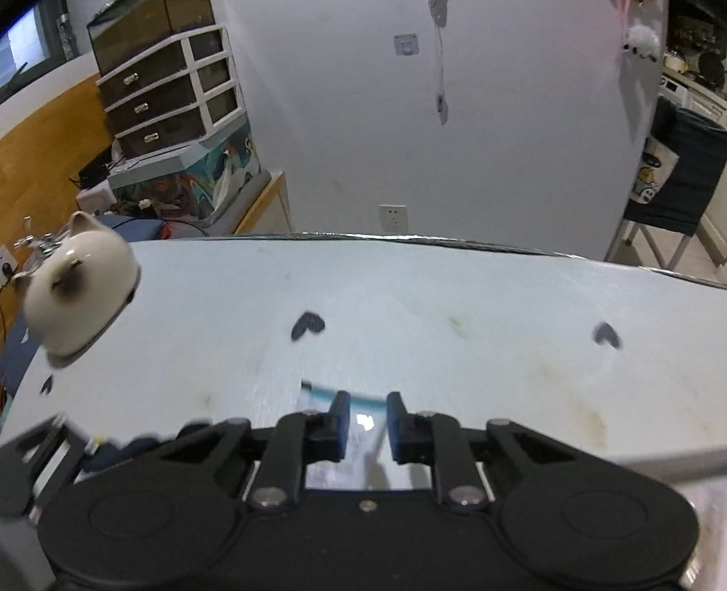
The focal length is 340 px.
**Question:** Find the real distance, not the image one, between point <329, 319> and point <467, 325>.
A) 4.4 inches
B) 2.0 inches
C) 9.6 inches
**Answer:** A

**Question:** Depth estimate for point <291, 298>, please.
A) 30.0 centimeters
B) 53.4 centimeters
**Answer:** A

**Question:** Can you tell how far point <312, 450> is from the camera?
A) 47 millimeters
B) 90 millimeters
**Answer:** B

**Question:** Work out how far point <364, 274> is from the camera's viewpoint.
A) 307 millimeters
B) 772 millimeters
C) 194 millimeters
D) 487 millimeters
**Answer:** A

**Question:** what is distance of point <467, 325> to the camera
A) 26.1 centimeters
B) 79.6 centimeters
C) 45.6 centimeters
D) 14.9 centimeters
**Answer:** A

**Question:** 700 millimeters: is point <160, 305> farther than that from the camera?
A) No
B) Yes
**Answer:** A

